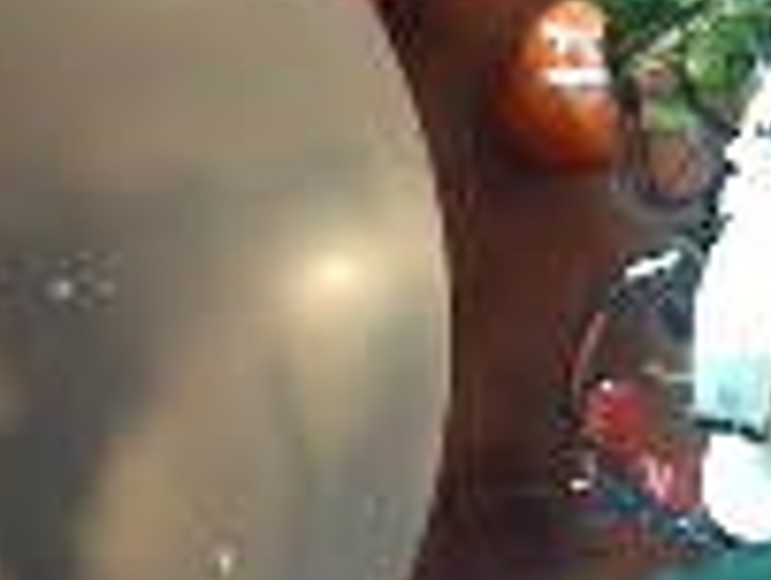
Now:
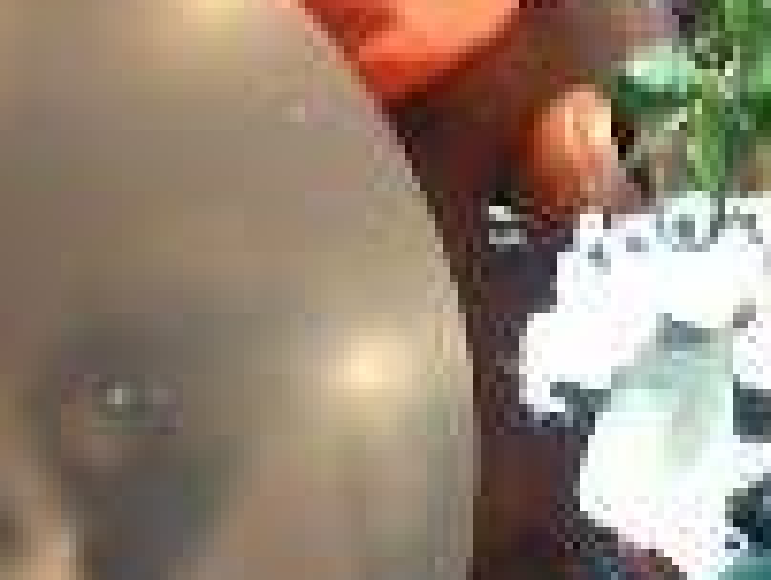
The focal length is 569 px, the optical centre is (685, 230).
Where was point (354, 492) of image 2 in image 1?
[317, 401]
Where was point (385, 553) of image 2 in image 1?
[348, 469]
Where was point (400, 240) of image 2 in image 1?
[380, 132]
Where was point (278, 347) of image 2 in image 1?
[242, 240]
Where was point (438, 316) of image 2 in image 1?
[417, 219]
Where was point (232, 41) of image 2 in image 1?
out of view
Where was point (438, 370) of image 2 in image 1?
[414, 277]
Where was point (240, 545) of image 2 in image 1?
[192, 456]
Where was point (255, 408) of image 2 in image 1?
[214, 305]
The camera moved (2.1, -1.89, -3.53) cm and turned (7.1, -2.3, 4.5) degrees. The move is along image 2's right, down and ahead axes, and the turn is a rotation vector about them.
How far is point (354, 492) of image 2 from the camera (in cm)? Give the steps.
Same point in image 1: (317, 401)
Lens distortion: too large to triangulate
Depth by eye: about 43.8 cm
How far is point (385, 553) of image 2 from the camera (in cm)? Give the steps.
Same point in image 1: (348, 469)
Lens distortion: too large to triangulate
Depth by eye: about 43.9 cm
